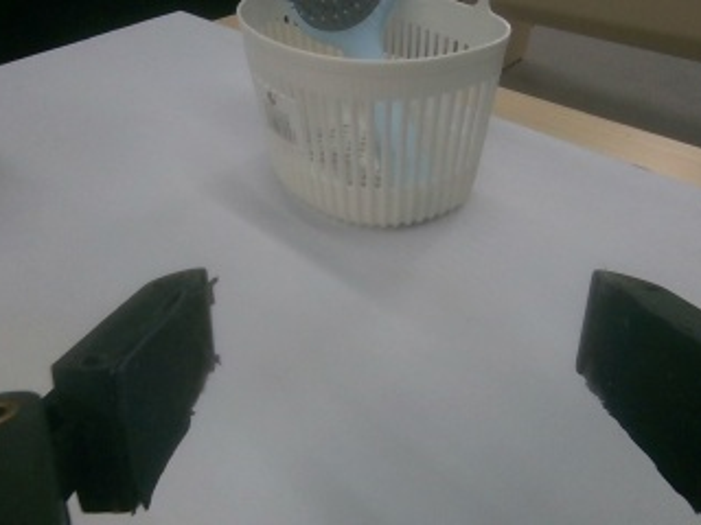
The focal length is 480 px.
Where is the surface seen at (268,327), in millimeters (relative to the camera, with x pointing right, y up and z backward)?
(-40, -32, -234)

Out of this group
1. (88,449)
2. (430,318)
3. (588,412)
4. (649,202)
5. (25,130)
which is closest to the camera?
(88,449)

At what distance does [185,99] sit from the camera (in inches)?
16.52

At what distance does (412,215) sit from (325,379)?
0.113 metres

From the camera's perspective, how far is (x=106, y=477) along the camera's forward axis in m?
0.065

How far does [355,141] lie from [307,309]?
88 millimetres

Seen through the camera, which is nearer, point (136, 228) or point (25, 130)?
point (136, 228)

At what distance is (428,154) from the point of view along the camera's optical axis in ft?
0.810

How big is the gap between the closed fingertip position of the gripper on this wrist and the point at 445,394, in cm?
11.0

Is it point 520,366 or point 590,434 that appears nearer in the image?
point 590,434

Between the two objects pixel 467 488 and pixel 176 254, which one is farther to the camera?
pixel 176 254

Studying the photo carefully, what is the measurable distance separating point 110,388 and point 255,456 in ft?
0.455

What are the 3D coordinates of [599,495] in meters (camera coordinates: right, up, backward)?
(0.091, -0.085, -0.172)

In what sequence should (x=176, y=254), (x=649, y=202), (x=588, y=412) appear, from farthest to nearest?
(x=649, y=202)
(x=176, y=254)
(x=588, y=412)

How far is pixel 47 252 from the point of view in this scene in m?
0.276

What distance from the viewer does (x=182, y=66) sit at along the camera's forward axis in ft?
1.549

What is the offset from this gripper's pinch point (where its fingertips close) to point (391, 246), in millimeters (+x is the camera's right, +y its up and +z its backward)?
(14, 16, -161)

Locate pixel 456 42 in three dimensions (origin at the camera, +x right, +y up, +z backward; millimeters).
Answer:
(62, 129, -277)

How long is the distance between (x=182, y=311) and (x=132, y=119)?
0.371 m

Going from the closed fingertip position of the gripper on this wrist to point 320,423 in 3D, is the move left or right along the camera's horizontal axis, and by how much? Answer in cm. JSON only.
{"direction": "left", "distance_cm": 2.1}

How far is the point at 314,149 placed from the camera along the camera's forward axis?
25.6cm

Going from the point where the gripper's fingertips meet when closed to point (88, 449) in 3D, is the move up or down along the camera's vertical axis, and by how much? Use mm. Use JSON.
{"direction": "down", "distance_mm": 19}

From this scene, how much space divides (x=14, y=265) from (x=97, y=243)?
45mm

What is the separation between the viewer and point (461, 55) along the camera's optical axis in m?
0.211

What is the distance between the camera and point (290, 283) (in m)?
0.254

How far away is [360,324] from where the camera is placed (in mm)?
233

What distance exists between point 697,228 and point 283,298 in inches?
9.75
